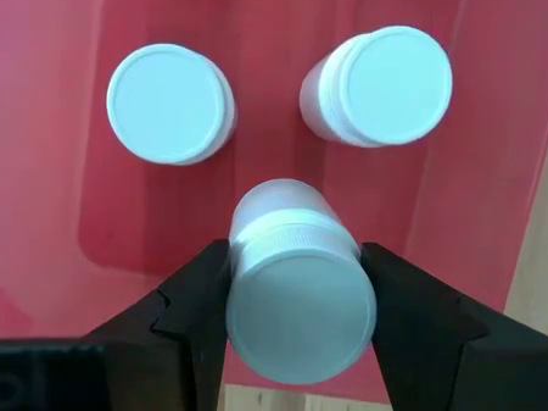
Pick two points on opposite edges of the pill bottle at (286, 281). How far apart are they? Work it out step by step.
Real size: about 3.3 cm
Opposite edges: (231, 281), (370, 281)
Size in the image = 370 - 231 = 139 px
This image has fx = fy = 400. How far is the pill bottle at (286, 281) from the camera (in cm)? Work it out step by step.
Distance from the camera = focal length * real size / size in the image = 400 * 3.3 / 139 = 9.5 cm
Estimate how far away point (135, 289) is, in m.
0.195
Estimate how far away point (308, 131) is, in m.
0.187
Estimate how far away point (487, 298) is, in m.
0.201
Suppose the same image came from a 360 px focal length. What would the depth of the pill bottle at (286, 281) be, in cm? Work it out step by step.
Distance from the camera = focal length * real size / size in the image = 360 * 3.3 / 139 = 8.5 cm
